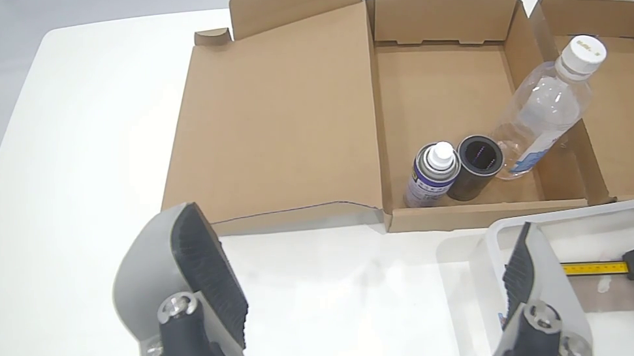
If the robot picked up the white cap at (582, 56), would it need to carry it left or right to reach the spray can at (437, 161)? Format: JSON
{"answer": "left"}
To get the white cap at (582, 56) over to the black cylinder at (481, 156), would it have to move closer to the camera or farther from the camera? Format: JSON
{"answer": "farther"}
Picture-wise, does getting the white cap at (582, 56) to the black cylinder at (481, 156) require moving it down or up? Format: JSON
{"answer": "down"}
Consider the white cap at (582, 56). Is the black cylinder at (481, 156) to its right or its left in the image? Format: JSON
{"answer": "left"}
Quick check: is the white cap at (582, 56) more than 8 cm wide? Format: JSON
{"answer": false}
